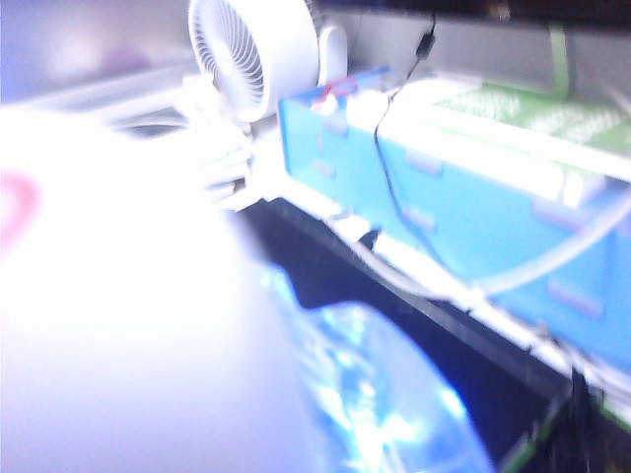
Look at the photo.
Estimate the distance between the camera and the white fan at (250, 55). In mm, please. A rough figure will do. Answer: 665 millimeters
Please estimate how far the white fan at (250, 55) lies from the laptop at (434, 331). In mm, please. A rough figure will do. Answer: 500 millimeters
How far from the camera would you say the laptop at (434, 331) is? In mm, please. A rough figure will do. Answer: 354 millimeters
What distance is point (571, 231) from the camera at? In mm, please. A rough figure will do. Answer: 328 millimeters
